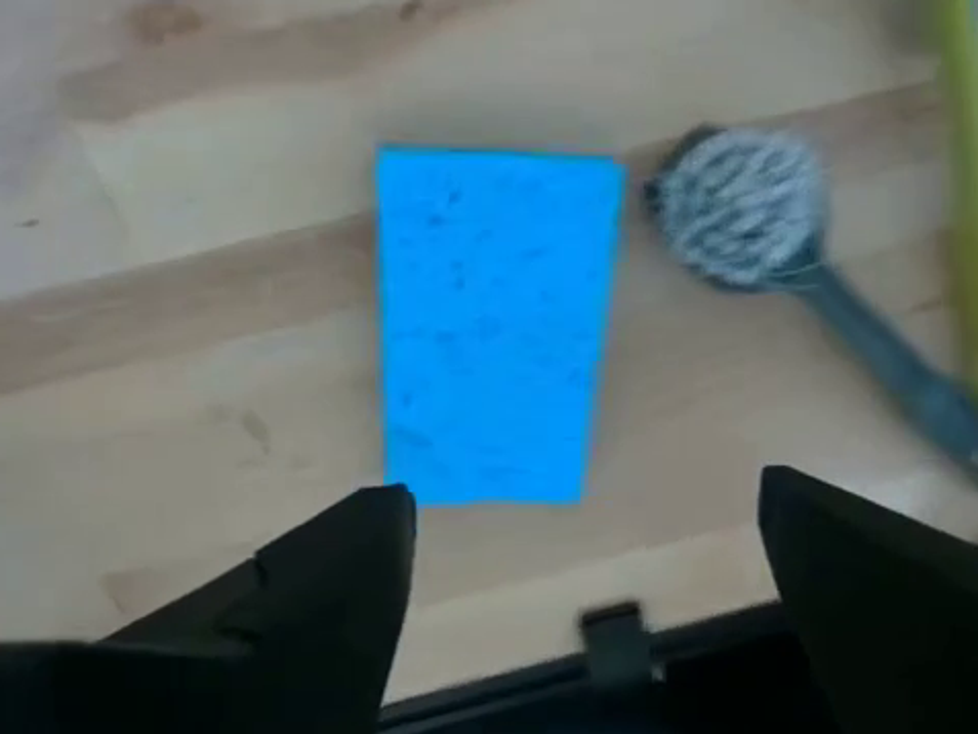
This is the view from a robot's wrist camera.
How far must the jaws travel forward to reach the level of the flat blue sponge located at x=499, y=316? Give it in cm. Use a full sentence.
Moving straight along its axis, the tool tip reaches the level of the flat blue sponge located at x=499, y=316 after 8.5cm.
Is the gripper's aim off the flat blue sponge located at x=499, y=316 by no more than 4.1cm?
Yes.
